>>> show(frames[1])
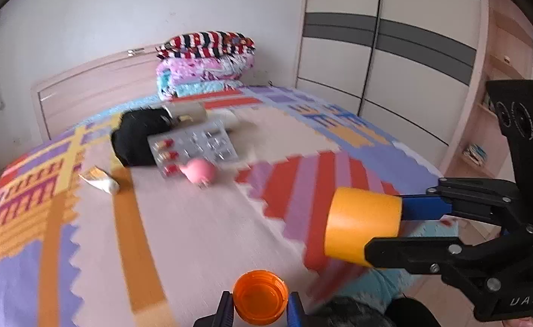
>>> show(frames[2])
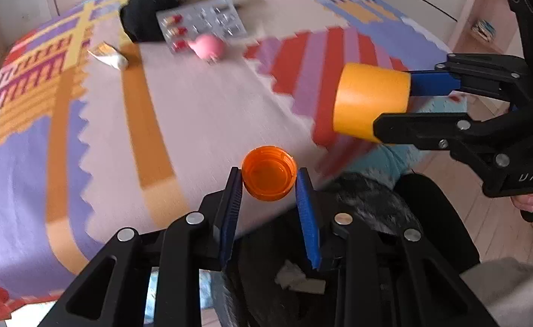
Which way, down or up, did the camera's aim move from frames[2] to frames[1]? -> Up
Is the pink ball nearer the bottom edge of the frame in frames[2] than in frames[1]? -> No
